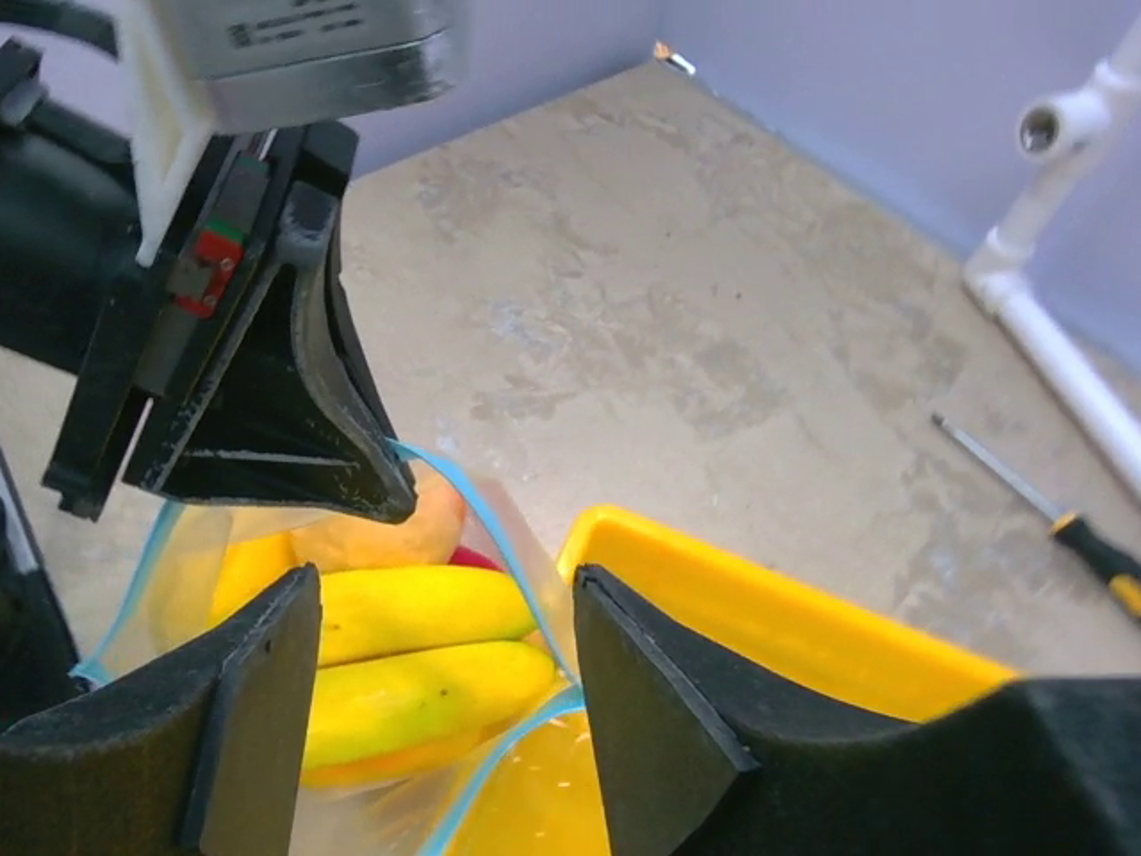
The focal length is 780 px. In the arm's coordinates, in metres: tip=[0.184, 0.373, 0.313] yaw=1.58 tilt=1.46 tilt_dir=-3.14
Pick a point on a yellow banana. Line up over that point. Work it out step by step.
Yellow banana: pixel (396, 610)
Going straight down, the gripper lands at: (450, 849)
Offset right in the image ~ -0.021 m
Offset up in the image ~ 0.065 m
Image right, in the arm's axes = (cos(yaw), sin(yaw)) = (cos(1.58), sin(1.58)) = (-0.009, 1.000)
Image up, in the arm's axes = (-sin(yaw), cos(yaw)) = (-1.000, -0.009)
Move = offset right * image right + offset up * image up = -0.021 * (-0.009, 1.000) + 0.065 * (-1.000, -0.009) = (-0.065, -0.022) m
Target = tip + move = (0.184, 0.373) + (-0.065, -0.022) = (0.119, 0.351) m
Distance to move = sqrt((-0.065)**2 + (-0.022)**2) = 0.069 m
Lined up before the move (within 0.02 m)? 0.069 >= 0.02, so no
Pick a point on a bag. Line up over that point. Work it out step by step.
Bag: pixel (507, 801)
Going straight down, the gripper lands at: (450, 849)
Offset right in the image ~ 0.029 m
Offset up in the image ~ 0.021 m
Image right, in the arm's axes = (cos(yaw), sin(yaw)) = (cos(1.58), sin(1.58)) = (-0.009, 1.000)
Image up, in the arm's axes = (-sin(yaw), cos(yaw)) = (-1.000, -0.009)
Move = offset right * image right + offset up * image up = 0.029 * (-0.009, 1.000) + 0.021 * (-1.000, -0.009) = (-0.021, 0.029) m
Target = tip + move = (0.184, 0.373) + (-0.021, 0.029) = (0.163, 0.402) m
Distance to move = sqrt((-0.021)**2 + 0.029**2) = 0.036 m
Lined up before the move (within 0.02 m)? 0.036 >= 0.02, so no
